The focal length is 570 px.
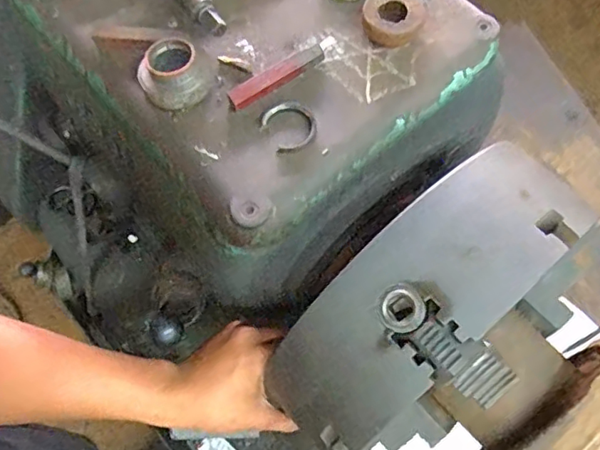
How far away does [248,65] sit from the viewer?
0.46 metres

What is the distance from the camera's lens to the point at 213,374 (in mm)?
463

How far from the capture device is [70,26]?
1.597 ft

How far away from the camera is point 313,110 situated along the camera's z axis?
1.432 ft

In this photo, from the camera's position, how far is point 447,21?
1.562 feet

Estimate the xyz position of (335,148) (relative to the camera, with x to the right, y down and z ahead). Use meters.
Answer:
(0.027, -0.058, 0.431)

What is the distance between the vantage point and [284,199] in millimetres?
413

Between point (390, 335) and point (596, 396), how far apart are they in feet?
0.51

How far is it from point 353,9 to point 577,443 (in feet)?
1.25

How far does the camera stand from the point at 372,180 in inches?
17.74

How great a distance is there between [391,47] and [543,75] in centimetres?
97.6

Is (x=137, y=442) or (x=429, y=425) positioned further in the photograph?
(x=137, y=442)

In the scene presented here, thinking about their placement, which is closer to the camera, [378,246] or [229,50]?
[378,246]

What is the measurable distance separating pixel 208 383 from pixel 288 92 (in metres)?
0.24

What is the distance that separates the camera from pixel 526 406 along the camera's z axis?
0.42 metres

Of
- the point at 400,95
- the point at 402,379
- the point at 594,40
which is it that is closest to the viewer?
the point at 402,379

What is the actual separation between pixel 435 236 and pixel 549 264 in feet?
0.24

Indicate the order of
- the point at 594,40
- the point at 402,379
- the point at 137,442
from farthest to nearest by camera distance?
1. the point at 594,40
2. the point at 137,442
3. the point at 402,379

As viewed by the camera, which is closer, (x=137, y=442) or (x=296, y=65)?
(x=296, y=65)

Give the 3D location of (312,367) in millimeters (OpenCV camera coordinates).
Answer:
(9, 99, 392)

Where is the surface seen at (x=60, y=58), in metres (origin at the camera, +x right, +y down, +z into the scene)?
(-0.206, -0.143, 0.489)

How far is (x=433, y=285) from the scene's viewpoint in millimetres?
356

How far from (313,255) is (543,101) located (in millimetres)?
1043
